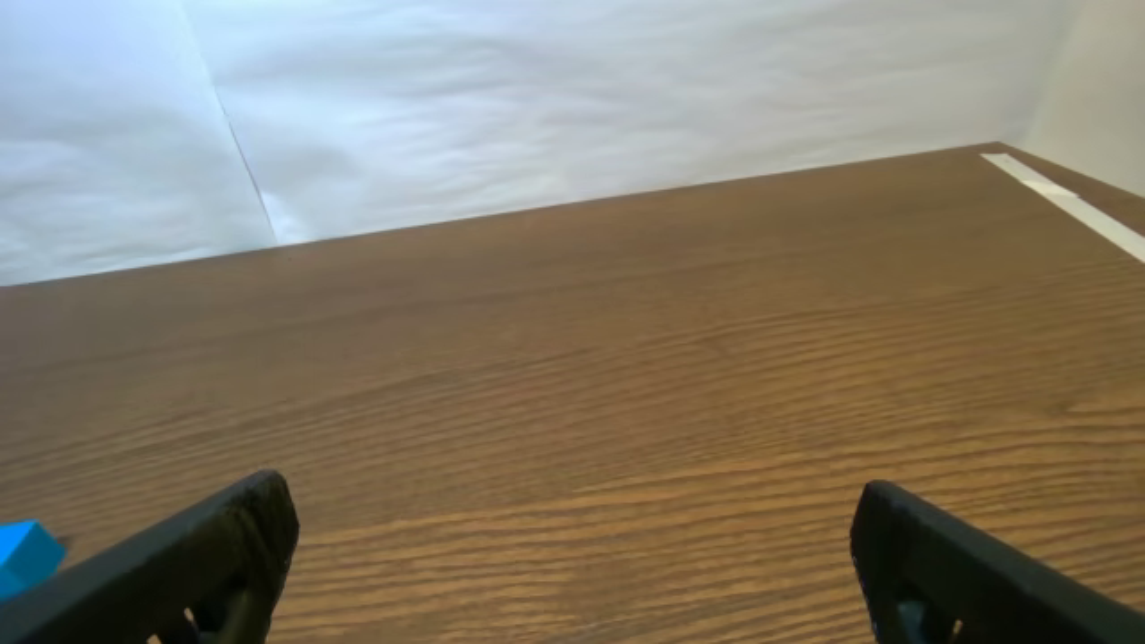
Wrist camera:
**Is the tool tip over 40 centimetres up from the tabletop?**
no

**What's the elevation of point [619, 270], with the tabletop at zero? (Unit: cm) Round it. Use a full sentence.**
Measured up from the tabletop, point [619, 270] is at 0 centimetres.

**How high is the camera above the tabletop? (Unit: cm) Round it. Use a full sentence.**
The lens's height over the tabletop is 25 centimetres.

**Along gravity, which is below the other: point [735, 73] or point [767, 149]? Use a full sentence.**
Of point [735, 73] and point [767, 149], point [767, 149] is lower.

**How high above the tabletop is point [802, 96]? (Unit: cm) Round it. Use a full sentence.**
Point [802, 96] is 8 centimetres above the tabletop.

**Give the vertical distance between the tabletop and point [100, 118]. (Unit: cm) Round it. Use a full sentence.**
Relative to the tabletop, the height of point [100, 118] is 14 centimetres.

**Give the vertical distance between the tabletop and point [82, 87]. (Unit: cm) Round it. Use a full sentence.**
Relative to the tabletop, the height of point [82, 87] is 17 centimetres.

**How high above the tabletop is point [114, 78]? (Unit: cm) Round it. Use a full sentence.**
Point [114, 78] is 18 centimetres above the tabletop.

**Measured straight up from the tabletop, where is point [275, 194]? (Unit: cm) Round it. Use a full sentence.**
Relative to the tabletop, the height of point [275, 194] is 5 centimetres.

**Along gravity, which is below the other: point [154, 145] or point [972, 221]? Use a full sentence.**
Of point [154, 145] and point [972, 221], point [972, 221] is lower.

